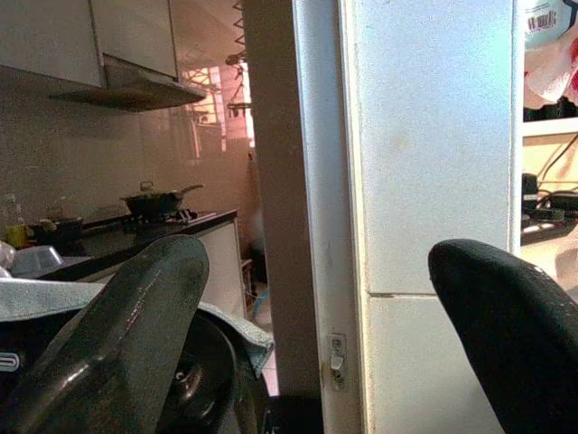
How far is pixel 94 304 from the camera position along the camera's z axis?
6.6cm

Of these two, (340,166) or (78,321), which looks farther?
(340,166)

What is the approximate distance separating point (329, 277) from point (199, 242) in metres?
0.264

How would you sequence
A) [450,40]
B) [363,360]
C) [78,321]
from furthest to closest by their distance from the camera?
[363,360] > [450,40] > [78,321]

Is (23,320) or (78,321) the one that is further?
(23,320)

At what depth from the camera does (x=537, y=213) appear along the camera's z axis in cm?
75.9

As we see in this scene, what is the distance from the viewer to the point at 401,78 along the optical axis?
1.031 feet

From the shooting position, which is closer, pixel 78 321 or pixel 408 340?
pixel 78 321

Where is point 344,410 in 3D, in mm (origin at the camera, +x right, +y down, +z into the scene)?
(54, 195, 375)

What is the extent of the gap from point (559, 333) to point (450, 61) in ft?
0.990

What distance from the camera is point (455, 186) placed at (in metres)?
0.323

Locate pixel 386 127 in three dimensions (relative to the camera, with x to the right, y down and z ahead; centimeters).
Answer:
(8.5, -8.2, 32.4)

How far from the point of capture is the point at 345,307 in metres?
0.355

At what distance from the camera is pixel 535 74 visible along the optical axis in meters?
0.381

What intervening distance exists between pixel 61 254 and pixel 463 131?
1.132 m

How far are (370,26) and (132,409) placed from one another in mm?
326

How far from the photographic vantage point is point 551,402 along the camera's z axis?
6.2cm

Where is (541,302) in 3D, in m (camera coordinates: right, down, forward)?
(0.044, 0.015, 0.065)

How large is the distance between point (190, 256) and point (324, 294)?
27.9 cm

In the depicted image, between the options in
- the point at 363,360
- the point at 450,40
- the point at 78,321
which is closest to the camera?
the point at 78,321

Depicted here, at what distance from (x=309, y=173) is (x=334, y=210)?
41 millimetres

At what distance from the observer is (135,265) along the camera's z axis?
0.249 feet

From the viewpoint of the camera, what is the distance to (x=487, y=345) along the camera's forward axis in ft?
0.258
